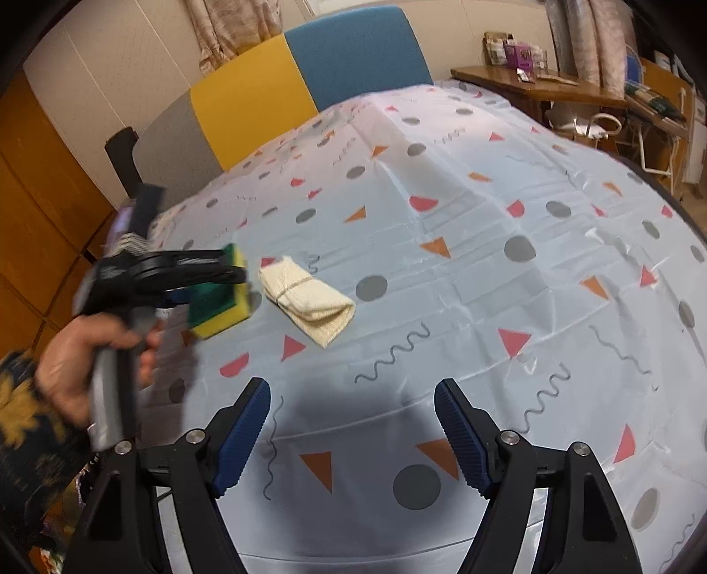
### Tell me how far into the scene the spot at pixel (394, 372) sits, measured from the camera. Tell me briefly.
The depth of the spot at pixel (394, 372) is 19.5 centimetres.

### Find the distance between the spot at pixel (389, 130) and the camera. Answer in a sentence.
The z-distance from the camera to the spot at pixel (389, 130) is 35.7 centimetres.

### If you stretched a string from the spot at pixel (547, 383) straight to the spot at pixel (389, 130), how long would it be? Answer in a sentence.
The estimated distance from the spot at pixel (389, 130) to the spot at pixel (547, 383) is 39.7 centimetres.

### Depth check: which is nearer the camera, the spot at pixel (377, 88) or the spot at pixel (468, 398)? Answer in a sentence.
Of the spot at pixel (377, 88) and the spot at pixel (468, 398), the one in front from the camera's view is the spot at pixel (468, 398).

